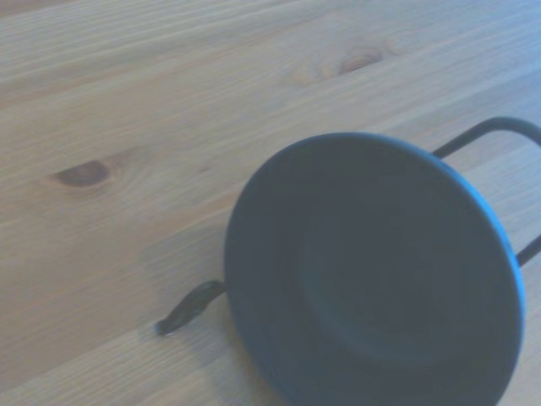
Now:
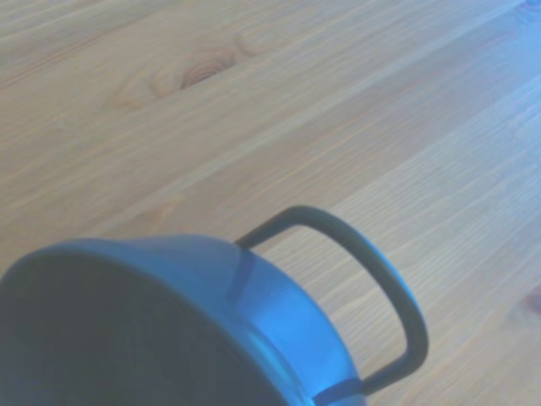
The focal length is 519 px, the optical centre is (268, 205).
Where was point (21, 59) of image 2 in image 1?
[225, 41]
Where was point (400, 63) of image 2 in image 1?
[515, 72]
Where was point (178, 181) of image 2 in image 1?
hidden
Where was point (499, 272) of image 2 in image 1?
out of view
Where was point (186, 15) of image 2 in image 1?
[345, 20]
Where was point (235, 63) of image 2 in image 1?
[382, 59]
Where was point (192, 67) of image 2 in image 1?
[348, 59]
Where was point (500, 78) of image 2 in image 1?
out of view
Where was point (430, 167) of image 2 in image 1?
[538, 156]
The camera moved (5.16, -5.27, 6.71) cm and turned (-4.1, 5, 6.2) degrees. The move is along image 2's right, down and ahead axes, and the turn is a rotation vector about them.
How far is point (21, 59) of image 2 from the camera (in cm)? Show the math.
Same point in image 1: (225, 41)
Lens distortion: small
Without the rotation = (225, 41) rotated by (4.1, -5, -6.2) degrees = (157, 5)
Disparity in x = 157 − 21 = 136 px
Pixels from centre = 157 − 268 = -111 px
Depth = (focal length × move right − pixels from centre × move ahead) ÷ disparity = (519 × 5.16 − (-111) × 6.71) ÷ 136 = (2678.04 − (-744.81)) ÷ 136 = 3422.85 ÷ 136 = 25.2 cm
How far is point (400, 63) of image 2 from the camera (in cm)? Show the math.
Same point in image 1: (515, 72)
Lens distortion: small
Without the rotation = (515, 72) rotated by (4.1, -5, -6.2) degrees = (449, 14)
Disparity in x = 449 − 400 = 49 px
Pixels from centre = 449 − 268 = 181 px
Depth = (focal length × move right − pixels from centre × move ahead) ÷ disparity = (519 × 5.16 − 181 × 6.71) ÷ 49 = (2678.04 − 1214.51) ÷ 49 = 1463.53 ÷ 49 = 29.9 cm
